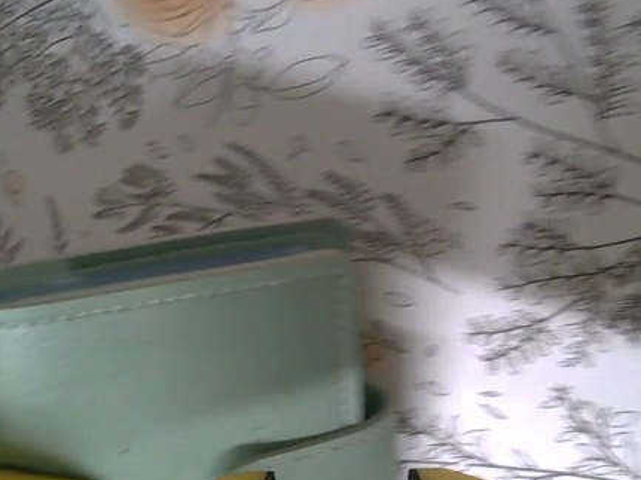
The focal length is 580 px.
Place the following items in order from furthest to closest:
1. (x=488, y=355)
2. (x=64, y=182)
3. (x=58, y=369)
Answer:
(x=64, y=182) > (x=488, y=355) > (x=58, y=369)

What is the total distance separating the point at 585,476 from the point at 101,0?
0.17 metres

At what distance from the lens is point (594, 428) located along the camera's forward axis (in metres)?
0.12

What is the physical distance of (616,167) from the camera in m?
0.11

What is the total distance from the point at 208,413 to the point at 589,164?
0.295 ft

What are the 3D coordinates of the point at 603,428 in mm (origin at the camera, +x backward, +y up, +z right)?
(-123, -41, 62)

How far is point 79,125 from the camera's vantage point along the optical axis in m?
0.17

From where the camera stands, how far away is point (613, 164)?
11.4cm

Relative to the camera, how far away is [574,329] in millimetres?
122

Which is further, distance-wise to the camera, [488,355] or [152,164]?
[152,164]

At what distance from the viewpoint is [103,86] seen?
0.17 m

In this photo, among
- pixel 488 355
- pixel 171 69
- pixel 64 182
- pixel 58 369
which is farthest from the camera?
pixel 64 182

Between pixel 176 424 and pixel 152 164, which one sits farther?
pixel 152 164

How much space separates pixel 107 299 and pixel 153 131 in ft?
0.25

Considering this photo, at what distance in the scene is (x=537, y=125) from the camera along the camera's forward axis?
119 mm

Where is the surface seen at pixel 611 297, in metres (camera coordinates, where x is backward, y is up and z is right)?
(-0.118, -0.012, 0.061)

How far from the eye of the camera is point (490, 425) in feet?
0.44

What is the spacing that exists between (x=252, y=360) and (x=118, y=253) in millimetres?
34

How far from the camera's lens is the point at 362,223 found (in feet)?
0.46

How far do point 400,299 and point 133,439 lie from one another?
2.63 inches

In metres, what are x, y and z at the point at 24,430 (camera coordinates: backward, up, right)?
(-0.106, -0.035, -0.054)

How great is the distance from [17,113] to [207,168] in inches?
2.89

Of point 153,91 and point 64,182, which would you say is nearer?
point 153,91
